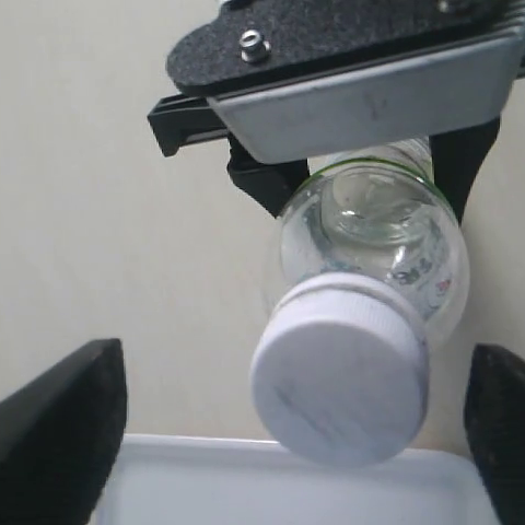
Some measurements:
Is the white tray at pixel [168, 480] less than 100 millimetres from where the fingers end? No.
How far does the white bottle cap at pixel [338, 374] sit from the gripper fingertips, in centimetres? 1.8 centimetres in a straight line.
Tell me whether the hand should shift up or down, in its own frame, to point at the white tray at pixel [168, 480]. It's down in the gripper's frame.
